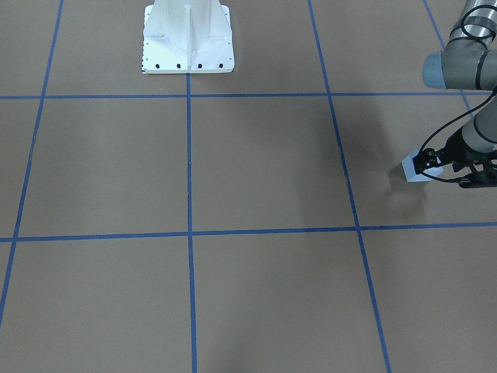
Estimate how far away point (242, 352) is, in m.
0.73
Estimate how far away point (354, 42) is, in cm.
111.9
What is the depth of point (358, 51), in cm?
110.5
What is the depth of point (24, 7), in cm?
111.0
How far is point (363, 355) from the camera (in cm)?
73.7
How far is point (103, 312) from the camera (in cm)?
75.7
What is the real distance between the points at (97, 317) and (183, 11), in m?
0.76
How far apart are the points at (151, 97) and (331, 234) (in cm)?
59.5
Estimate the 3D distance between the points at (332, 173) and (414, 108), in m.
0.34
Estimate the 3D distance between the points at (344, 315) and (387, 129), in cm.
52.2
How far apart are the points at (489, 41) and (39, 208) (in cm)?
102.9
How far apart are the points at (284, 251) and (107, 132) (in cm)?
54.1
